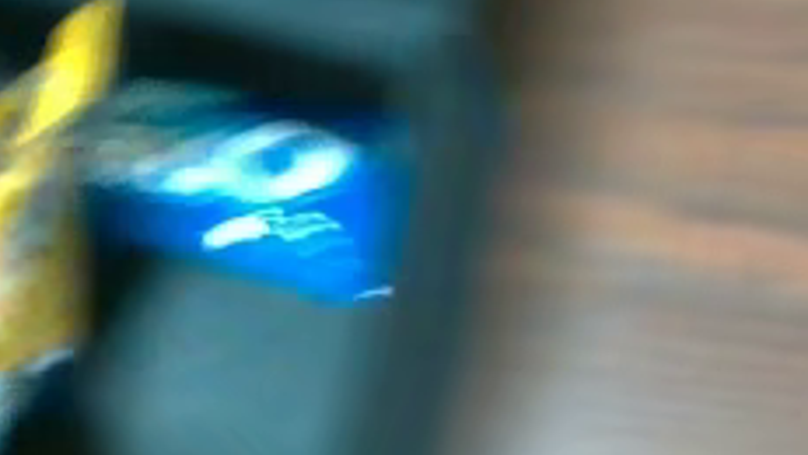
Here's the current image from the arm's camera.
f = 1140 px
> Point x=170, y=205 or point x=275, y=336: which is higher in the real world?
It's point x=170, y=205.
